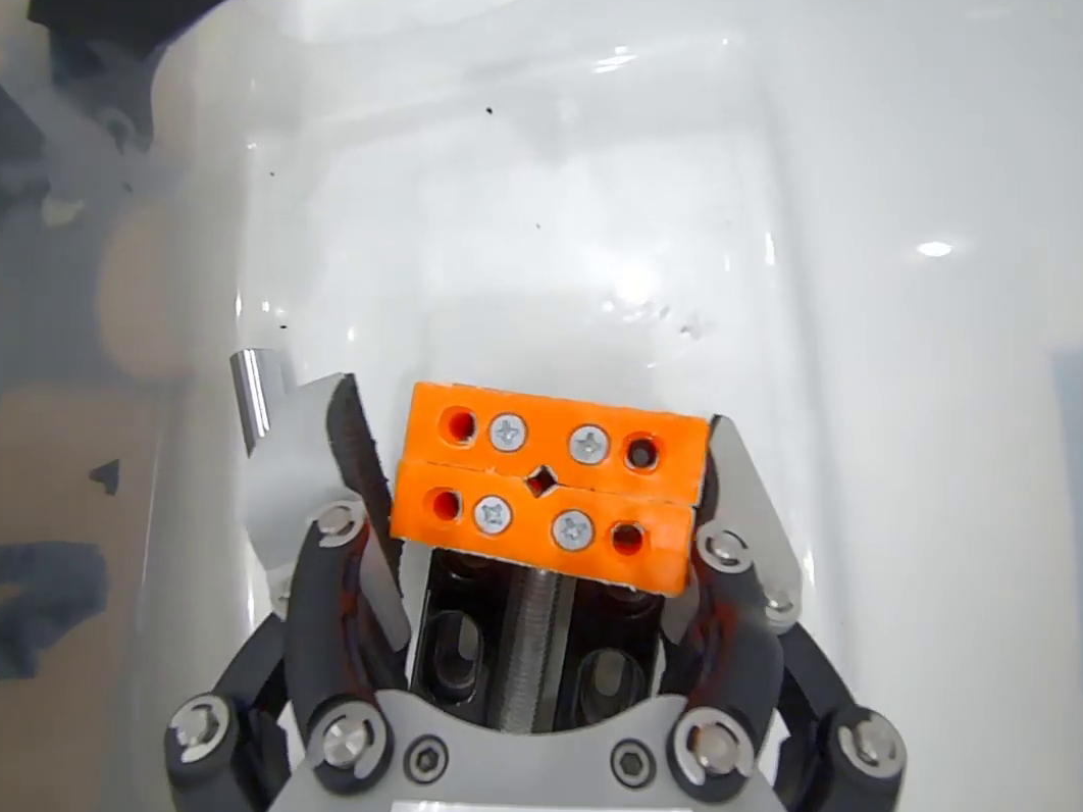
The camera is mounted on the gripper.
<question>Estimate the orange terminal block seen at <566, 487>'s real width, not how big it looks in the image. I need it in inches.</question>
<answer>~1.2 inches</answer>
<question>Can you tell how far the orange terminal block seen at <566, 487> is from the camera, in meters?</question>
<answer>~0.090 meters</answer>
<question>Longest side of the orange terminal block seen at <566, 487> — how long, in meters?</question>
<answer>~0.056 meters</answer>
